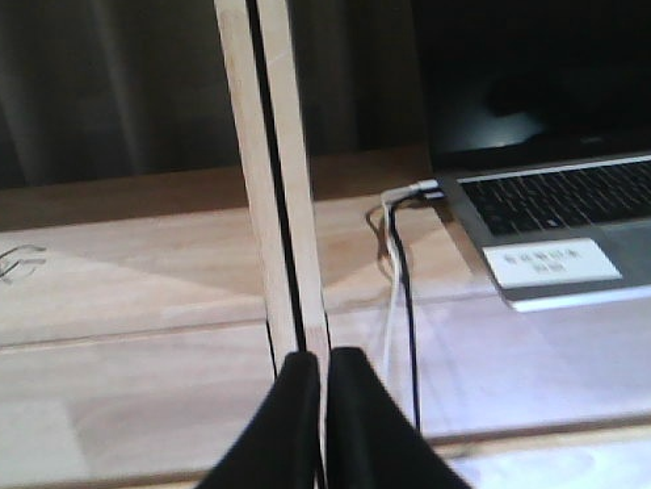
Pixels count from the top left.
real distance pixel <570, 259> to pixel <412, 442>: 0.408 metres
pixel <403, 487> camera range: 0.075 metres
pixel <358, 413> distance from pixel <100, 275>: 0.488 metres
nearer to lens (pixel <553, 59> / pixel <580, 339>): pixel <580, 339>
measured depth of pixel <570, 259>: 0.460 metres
